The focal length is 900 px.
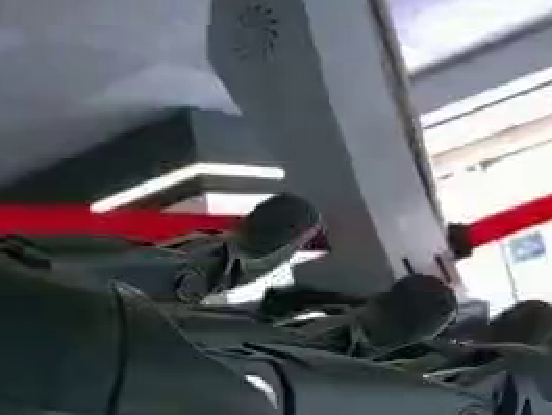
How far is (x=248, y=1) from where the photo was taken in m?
1.364

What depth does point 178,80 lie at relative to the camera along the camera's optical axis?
2967mm

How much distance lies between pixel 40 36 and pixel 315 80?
1.331 metres

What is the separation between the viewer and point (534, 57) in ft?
10.916

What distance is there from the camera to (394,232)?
4.258 feet

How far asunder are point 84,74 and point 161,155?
0.618 meters

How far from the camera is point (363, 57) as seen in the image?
1.433m

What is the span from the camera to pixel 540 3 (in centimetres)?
302.7

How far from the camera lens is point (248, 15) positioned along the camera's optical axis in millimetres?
1365

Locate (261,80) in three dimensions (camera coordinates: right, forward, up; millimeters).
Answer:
(-18, 1355, 192)

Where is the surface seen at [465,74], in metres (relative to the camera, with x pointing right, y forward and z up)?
(0.754, 3.481, 0.528)

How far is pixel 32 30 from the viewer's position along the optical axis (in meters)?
2.370

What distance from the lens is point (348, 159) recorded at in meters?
1.265

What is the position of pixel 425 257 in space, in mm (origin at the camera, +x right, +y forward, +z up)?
(229, 1360, -74)
